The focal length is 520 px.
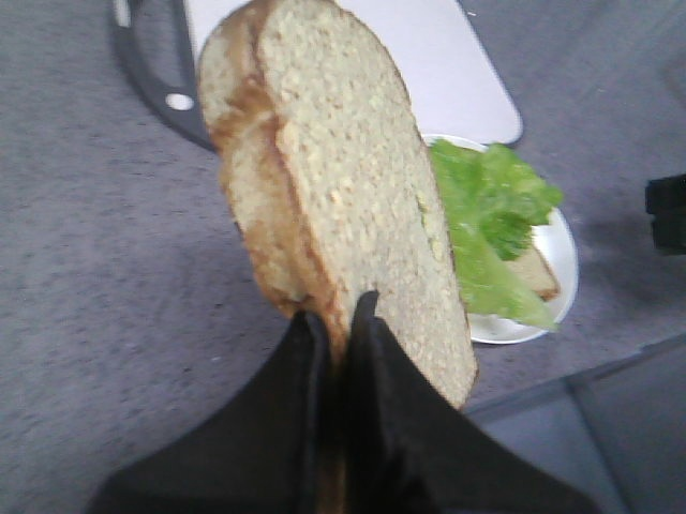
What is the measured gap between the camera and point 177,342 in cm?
30.0

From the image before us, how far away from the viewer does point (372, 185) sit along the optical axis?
14.3cm

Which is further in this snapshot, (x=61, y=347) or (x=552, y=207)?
(x=552, y=207)

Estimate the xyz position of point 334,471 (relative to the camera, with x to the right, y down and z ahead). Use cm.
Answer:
(-0.2, 4.9, 10.8)

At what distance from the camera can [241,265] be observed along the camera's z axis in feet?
1.113

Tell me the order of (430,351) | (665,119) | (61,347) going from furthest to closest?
(665,119) → (61,347) → (430,351)

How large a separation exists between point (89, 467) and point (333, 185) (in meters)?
0.215

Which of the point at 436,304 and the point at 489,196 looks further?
the point at 489,196

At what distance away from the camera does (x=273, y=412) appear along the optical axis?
7.8 cm

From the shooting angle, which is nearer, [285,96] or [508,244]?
[285,96]

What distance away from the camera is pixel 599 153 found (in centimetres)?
53.7

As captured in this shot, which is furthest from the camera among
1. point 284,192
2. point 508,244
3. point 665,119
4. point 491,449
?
point 665,119

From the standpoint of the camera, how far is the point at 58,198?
1.055 ft

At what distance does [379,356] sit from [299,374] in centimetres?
1.6

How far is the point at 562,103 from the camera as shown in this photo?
564 millimetres

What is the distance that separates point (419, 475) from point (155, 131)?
35.5 cm

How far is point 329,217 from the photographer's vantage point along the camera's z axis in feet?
0.399

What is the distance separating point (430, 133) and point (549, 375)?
217 mm

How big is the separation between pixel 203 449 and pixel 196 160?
32.5 cm

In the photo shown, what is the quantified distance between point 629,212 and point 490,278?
0.786 ft

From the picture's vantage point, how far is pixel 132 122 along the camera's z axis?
1.208 feet

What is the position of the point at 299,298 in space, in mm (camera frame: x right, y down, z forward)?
(-10, 14, 116)

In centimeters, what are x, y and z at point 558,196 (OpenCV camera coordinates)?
(16.6, -2.8, 40.8)
